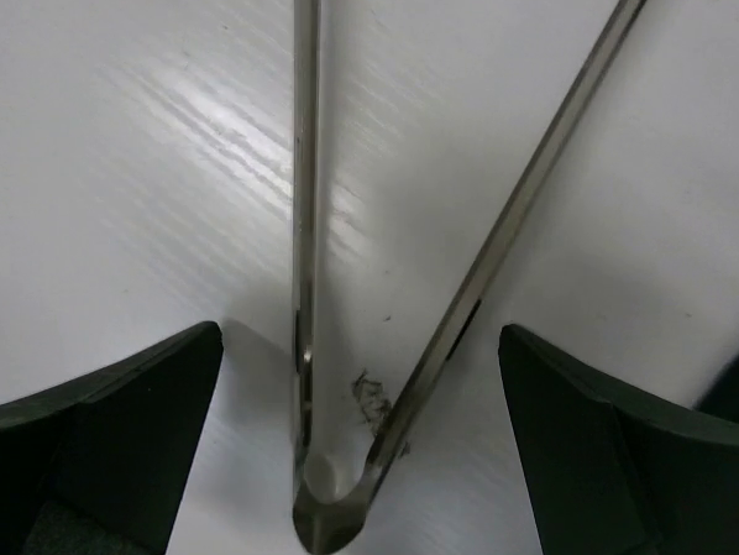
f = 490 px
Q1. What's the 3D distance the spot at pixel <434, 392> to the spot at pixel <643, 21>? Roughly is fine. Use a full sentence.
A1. As the crow flies, the spot at pixel <434, 392> to the spot at pixel <643, 21> is 13 centimetres.

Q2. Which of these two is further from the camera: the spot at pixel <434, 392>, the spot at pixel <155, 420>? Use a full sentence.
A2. In terms of distance to the camera, between the spot at pixel <434, 392> and the spot at pixel <155, 420> the larger belongs to the spot at pixel <434, 392>.

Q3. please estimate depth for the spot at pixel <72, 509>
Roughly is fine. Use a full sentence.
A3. The spot at pixel <72, 509> has a depth from the camera of 8 centimetres.

